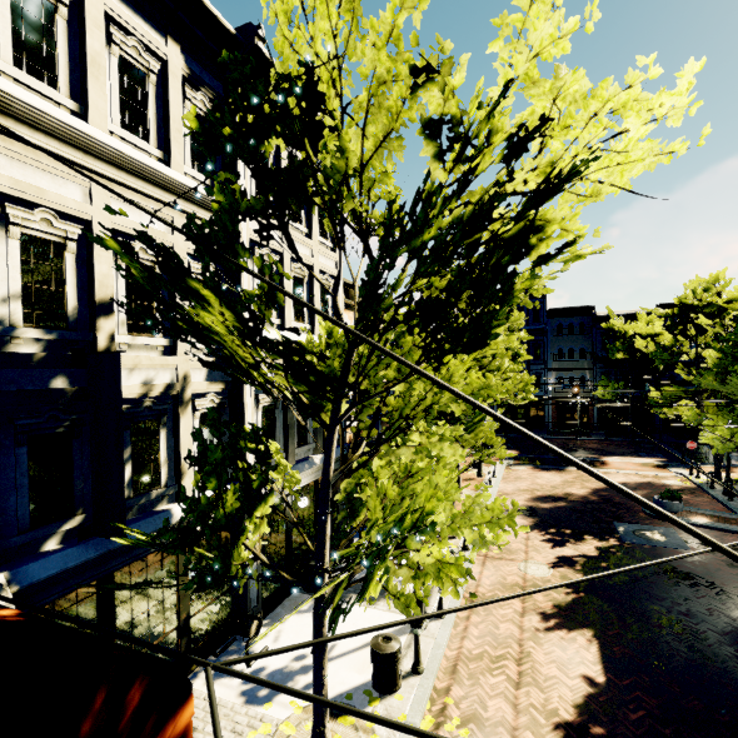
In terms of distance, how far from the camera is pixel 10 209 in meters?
5.87

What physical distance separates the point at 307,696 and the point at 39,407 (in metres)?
6.58

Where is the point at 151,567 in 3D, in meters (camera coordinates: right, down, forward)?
(-4.21, 3.86, 7.81)

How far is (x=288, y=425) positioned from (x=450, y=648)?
22.3ft

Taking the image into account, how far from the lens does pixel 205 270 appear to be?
19.6 feet

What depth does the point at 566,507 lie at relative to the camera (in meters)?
18.2

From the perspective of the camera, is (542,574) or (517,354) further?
(517,354)

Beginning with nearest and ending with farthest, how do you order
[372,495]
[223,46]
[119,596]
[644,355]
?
[372,495], [119,596], [223,46], [644,355]

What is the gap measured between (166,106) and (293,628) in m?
12.1

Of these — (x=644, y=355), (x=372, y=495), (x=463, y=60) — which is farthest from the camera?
(x=644, y=355)

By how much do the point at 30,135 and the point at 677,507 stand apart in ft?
74.3

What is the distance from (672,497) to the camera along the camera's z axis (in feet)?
54.5

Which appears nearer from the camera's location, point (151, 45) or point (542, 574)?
point (151, 45)

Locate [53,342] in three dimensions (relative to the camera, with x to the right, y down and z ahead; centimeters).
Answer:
(-495, -42, 641)

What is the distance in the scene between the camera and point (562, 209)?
5.78 m

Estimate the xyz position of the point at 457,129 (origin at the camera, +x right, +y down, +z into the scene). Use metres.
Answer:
(1.04, -2.80, 4.73)

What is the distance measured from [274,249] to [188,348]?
13.0 ft

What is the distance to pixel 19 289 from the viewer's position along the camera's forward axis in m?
6.01

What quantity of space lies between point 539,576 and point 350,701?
287 inches

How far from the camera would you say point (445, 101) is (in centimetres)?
447

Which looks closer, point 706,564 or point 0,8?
point 0,8

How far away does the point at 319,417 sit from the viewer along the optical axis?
21.2 feet

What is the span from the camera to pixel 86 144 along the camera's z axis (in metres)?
6.66
